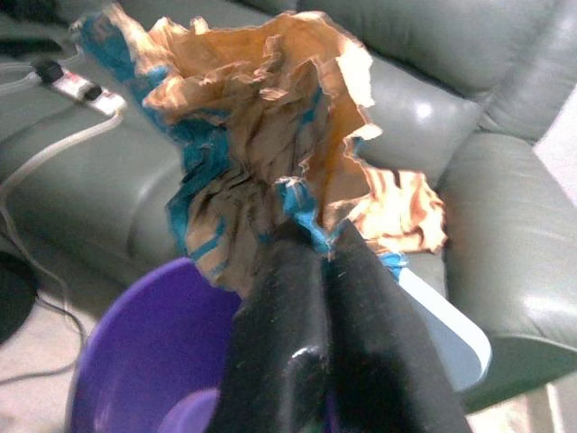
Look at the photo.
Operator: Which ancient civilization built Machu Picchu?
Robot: The Inca
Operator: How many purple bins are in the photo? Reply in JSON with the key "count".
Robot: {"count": 1}
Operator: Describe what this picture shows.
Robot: A dark gripper holds a crumpled brown and teal piece of material above a purple container, with a greenish-grey sofa behind it holding a power strip and another crumpled orange-brown piece.
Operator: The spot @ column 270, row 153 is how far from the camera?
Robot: 11.4 cm
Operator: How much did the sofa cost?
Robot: I can't tell the sofa's price from the photo.
